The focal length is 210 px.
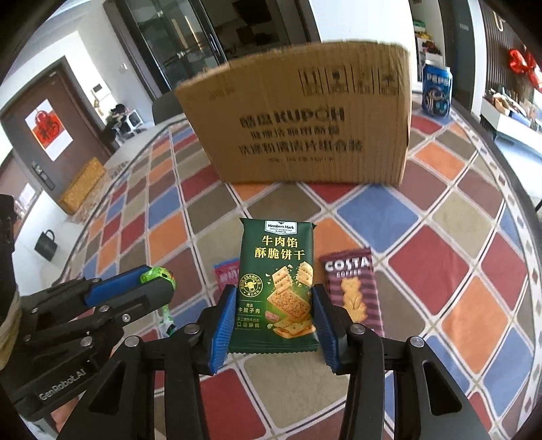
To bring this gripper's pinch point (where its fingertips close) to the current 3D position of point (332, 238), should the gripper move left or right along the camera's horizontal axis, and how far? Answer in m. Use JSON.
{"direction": "right", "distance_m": 0.053}

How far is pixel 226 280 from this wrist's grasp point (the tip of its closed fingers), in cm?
6.2

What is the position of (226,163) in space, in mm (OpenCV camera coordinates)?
(-58, -85, 240)

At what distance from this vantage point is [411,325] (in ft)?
0.405

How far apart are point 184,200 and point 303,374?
0.276 meters

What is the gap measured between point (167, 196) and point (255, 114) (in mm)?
225

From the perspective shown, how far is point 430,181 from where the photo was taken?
190 mm

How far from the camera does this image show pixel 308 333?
3.94 inches

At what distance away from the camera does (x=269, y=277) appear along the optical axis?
11.0 cm

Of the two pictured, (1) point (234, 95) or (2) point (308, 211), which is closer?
(1) point (234, 95)

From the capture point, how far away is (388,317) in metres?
0.134

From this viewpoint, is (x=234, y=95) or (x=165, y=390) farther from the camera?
(x=234, y=95)

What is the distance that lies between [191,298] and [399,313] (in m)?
0.192

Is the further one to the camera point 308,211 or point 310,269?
point 308,211

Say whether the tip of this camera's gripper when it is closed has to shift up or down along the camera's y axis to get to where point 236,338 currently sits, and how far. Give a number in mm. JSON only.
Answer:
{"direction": "down", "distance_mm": 20}

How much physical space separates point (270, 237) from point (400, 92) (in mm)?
151

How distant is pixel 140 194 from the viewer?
0.368m

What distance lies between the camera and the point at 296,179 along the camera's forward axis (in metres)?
0.235

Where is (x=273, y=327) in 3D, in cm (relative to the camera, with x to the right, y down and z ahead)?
(0.0, 4.9, 10.1)

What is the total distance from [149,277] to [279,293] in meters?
0.091

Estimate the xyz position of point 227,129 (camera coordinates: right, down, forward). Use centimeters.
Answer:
(-4.9, -10.8, 19.6)

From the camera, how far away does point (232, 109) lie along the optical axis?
17.3cm

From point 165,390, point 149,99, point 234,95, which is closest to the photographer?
point 165,390

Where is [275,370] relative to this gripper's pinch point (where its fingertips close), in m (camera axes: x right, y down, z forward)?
(0.000, 0.069, 0.006)

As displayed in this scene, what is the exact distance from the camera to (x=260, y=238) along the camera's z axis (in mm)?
120

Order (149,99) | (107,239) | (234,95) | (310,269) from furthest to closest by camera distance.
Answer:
(149,99), (107,239), (234,95), (310,269)

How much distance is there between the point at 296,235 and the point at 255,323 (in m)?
0.054
